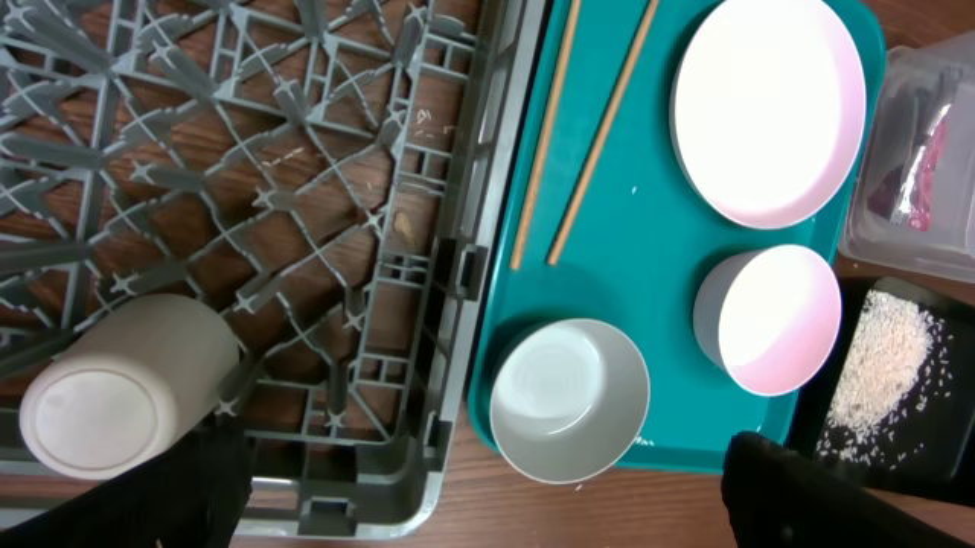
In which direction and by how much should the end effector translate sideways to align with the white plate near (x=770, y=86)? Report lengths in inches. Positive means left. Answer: -9.0
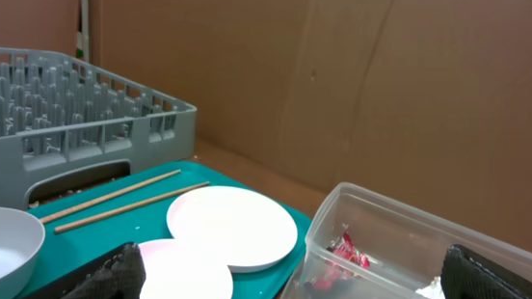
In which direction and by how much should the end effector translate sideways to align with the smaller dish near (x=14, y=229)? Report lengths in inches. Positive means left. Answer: +11.3
